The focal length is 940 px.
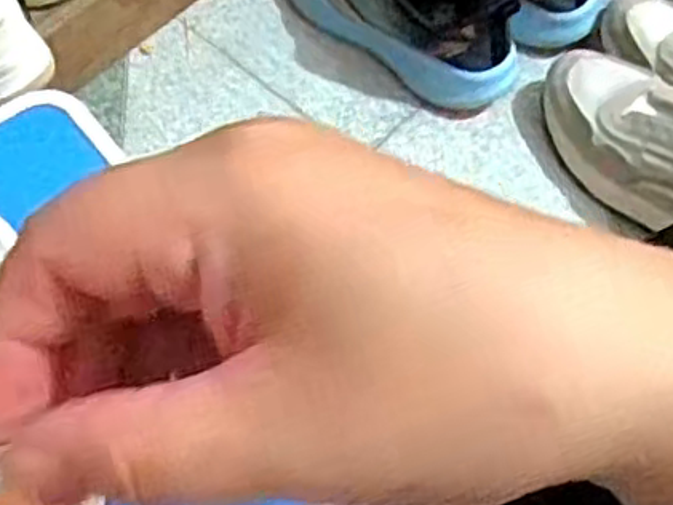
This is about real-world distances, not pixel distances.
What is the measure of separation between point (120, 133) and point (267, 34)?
18.0 centimetres

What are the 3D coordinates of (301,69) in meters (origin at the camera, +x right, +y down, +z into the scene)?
(-0.034, -0.178, 0.915)

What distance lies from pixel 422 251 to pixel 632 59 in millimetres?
792

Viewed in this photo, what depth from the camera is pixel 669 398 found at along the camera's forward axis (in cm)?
15.0

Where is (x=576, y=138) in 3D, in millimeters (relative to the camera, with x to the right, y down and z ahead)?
(212, -101, 832)

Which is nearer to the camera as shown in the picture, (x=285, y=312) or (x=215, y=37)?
(x=285, y=312)

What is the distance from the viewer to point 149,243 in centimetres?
15.0

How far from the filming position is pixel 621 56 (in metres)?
0.88

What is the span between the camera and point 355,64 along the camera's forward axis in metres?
0.91

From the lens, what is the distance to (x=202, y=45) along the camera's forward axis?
916mm

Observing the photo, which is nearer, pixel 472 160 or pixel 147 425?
pixel 147 425

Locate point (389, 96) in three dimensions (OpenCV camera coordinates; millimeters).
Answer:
(50, -149, 896)

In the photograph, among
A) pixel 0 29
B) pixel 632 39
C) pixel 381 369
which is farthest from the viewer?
pixel 632 39

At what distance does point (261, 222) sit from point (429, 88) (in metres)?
0.77

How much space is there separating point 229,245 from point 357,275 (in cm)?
2.1

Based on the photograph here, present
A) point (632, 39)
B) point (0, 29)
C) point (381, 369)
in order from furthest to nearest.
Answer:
point (632, 39), point (0, 29), point (381, 369)

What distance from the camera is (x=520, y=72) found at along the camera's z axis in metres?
0.89

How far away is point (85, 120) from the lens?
339 millimetres

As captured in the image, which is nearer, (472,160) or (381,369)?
(381,369)

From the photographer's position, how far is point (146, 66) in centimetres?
89.4

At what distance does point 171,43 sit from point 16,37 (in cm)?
22.4

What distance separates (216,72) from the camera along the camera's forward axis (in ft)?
2.97

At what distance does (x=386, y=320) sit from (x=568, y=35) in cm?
81.7
